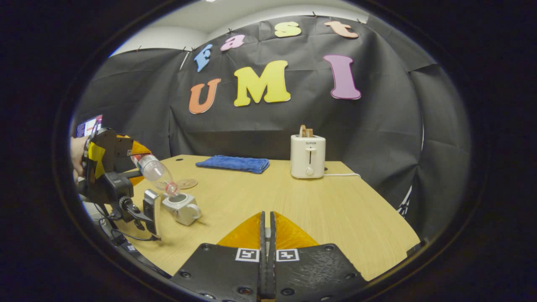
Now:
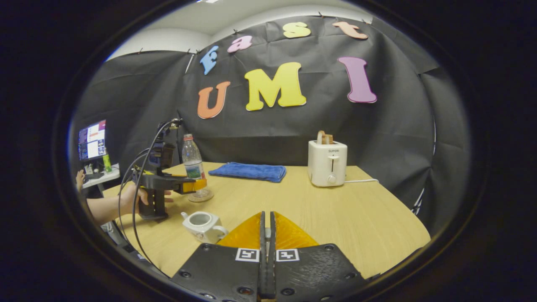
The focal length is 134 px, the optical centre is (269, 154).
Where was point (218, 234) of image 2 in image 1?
[193, 213]
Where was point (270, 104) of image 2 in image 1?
[256, 100]
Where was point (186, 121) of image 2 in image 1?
[178, 116]
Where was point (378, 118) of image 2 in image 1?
[363, 114]
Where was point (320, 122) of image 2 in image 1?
[303, 117]
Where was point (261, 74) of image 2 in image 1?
[249, 71]
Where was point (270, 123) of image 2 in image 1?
[256, 118]
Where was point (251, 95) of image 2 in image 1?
[239, 91]
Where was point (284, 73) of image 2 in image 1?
[271, 70]
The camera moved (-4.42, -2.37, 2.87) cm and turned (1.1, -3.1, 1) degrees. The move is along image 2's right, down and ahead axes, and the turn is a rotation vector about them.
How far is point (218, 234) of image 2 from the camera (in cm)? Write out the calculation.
Same point in image 1: (193, 213)
Lens distortion: too large to triangulate
Depth ≈ 18.4 cm
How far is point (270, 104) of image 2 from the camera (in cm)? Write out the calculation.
Same point in image 1: (256, 100)
Lens distortion: too large to triangulate
Depth ≈ 66.2 cm
